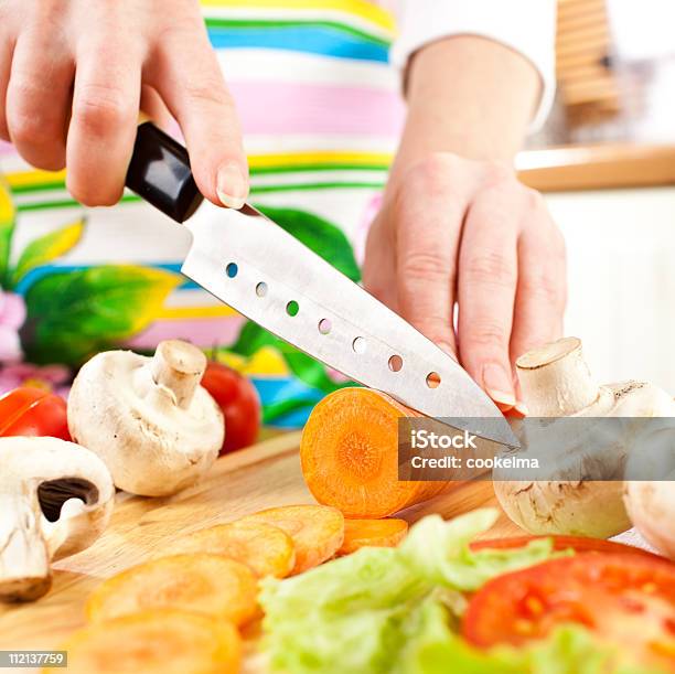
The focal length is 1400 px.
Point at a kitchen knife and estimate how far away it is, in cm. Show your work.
Location: (306, 297)
Opposite edges: (130, 164), (517, 442)
Size in pixels = sqrt((517 - 130)^2 + (442 - 164)^2) = 477 px
Real size ≈ 16.3 cm
Depth = focal length * real size / size in pixels = 1400 * 16.3 / 477 = 47.8 cm
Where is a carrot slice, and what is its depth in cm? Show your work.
Location: (179, 589)
Opposite edges: (90, 596), (256, 585)
Size in pixels = sqrt((256 - 90)^2 + (596 - 585)^2) = 166 px
Real size ≈ 4.6 cm
Depth = focal length * real size / size in pixels = 1400 * 4.6 / 166 = 38.8 cm
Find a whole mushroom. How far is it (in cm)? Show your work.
Location: (148, 417)
Opposite edges: (88, 361), (205, 471)
Size in pixels = sqrt((205 - 88)^2 + (471 - 361)^2) = 161 px
Real size ≈ 5.7 cm
Depth = focal length * real size / size in pixels = 1400 * 5.7 / 161 = 49.6 cm
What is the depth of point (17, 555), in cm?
40.5
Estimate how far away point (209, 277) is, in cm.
48.6
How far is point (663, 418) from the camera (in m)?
0.427
